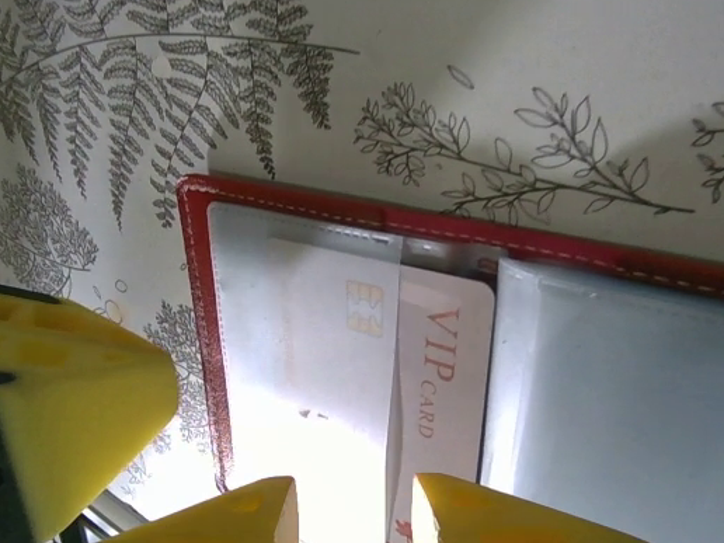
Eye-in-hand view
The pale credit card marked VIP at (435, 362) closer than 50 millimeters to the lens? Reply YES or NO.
NO
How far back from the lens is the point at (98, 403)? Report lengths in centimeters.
Approximately 10.8 centimeters.
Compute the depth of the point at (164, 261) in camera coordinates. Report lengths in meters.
0.159 meters.
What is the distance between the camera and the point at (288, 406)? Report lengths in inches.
It's about 5.5 inches away.
